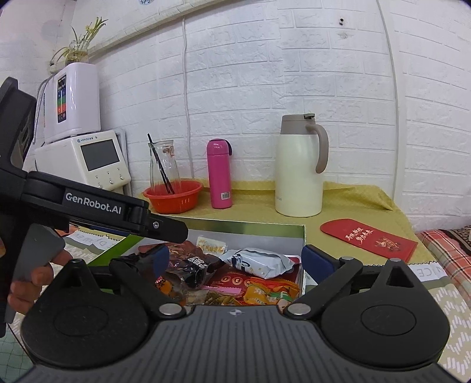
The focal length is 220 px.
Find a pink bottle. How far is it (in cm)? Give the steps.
Position in the image: (218, 149)
Endpoints: (219, 138), (219, 208)
Apparent size = 208 - 138 = 70 px
Real size ≈ 19.9 cm
Distance = focal length * real size / apparent size = 220 * 19.9 / 70 = 62.5 cm
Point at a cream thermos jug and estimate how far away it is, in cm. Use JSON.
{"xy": [303, 141], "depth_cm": 49.9}
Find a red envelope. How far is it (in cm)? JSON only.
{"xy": [362, 236], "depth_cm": 40.2}
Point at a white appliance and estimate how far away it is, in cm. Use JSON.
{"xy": [71, 93], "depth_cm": 55.3}
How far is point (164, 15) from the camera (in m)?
0.55
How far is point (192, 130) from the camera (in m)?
0.69
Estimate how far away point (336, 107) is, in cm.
55.0
